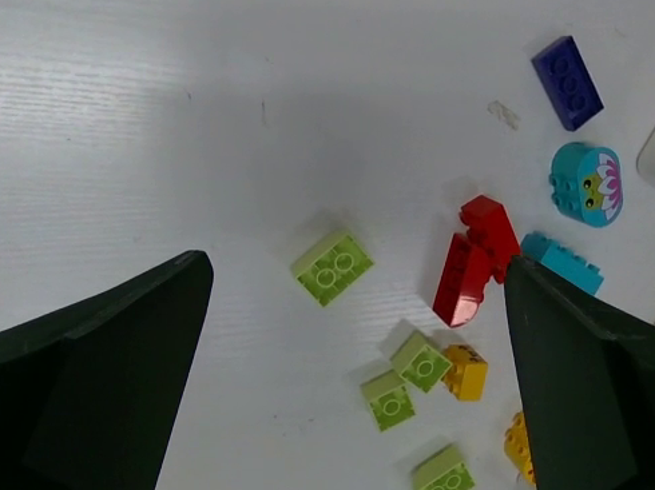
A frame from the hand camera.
Query: With image rows numbered from the top starting at zero, is the row number of the dark blue brick at column 571, row 88 larger than that of the orange-yellow brick at column 467, row 375?
Result: No
Query: If the robot clears objects from right to left in the image, which does it pick first, the dark blue brick at column 571, row 88 or the lime green brick at column 336, row 262?
Result: The dark blue brick
Query: Is a leftward sweep from the image centre the one that risks meeting the orange-yellow brick at column 467, row 375?
Result: No
Query: Would it be a mistake to describe the lime green brick at column 336, row 262 as being to the left of the dark blue brick at column 571, row 88 in this photo?
Result: No
